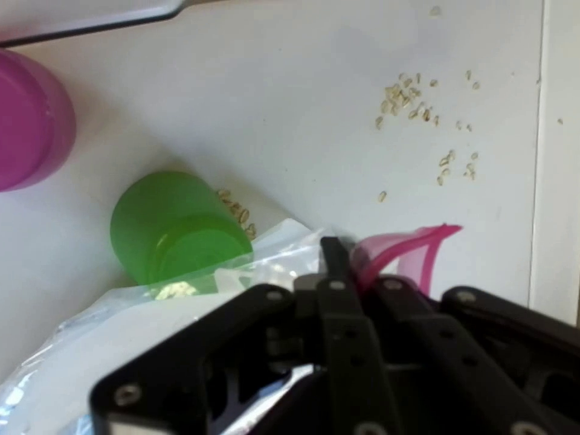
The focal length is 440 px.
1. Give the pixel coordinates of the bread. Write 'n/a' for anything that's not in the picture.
n/a
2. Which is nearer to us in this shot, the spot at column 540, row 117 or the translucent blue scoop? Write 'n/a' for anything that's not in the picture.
n/a
